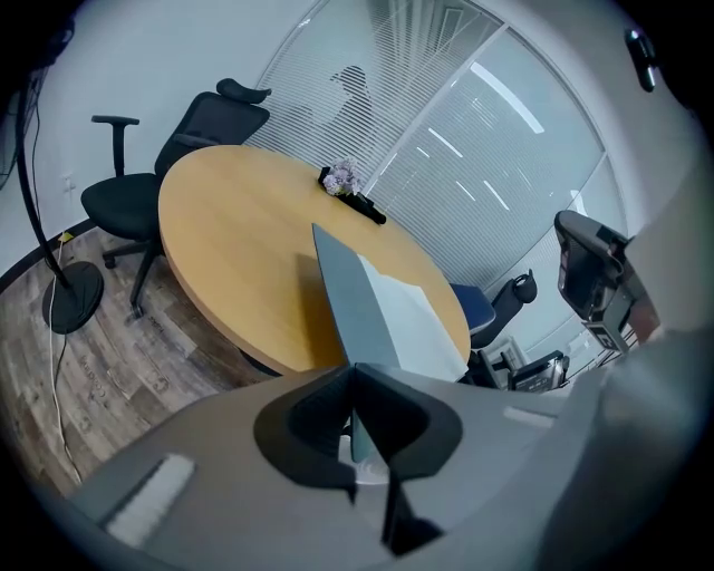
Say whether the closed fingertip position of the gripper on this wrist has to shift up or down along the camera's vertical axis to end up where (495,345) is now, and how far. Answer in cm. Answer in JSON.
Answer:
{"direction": "down", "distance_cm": 54.7}

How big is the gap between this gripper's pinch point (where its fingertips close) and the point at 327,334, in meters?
0.058

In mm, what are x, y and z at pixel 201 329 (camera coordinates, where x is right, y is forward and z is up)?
(-759, 662, -249)

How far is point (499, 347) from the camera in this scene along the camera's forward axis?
3.975 feet

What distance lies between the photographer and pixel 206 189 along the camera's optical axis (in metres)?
0.187

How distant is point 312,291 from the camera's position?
187 mm

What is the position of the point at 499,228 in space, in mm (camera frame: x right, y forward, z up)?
(935, 832, 333)

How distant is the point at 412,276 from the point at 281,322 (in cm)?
37.8

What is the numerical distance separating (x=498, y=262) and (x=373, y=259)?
113.0cm

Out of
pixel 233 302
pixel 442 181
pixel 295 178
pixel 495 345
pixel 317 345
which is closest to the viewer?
pixel 233 302

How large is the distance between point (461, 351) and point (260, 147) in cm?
150.5

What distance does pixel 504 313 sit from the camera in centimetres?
89.3

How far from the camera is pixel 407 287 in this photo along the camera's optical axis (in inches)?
12.82

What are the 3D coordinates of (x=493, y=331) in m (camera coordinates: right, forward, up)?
(1.034, 0.977, -0.375)

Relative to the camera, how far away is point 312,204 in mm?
375

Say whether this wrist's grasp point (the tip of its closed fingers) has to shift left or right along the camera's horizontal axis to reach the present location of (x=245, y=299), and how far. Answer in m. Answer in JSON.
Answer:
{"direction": "left", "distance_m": 0.099}

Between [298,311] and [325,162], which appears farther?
[325,162]

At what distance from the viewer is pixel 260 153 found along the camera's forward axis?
1.486 feet

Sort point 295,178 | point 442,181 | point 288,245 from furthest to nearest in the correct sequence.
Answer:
point 442,181
point 295,178
point 288,245

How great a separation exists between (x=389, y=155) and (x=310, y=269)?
3.039ft

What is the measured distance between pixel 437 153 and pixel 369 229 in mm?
724

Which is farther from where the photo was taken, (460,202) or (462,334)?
(460,202)

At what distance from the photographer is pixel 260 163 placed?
38.4 cm

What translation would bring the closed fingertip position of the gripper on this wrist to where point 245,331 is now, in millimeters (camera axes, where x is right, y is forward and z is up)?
(-88, 3, 14)

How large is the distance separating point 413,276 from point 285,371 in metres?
0.401

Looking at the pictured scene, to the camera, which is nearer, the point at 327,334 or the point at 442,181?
the point at 327,334

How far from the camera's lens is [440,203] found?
2.855ft
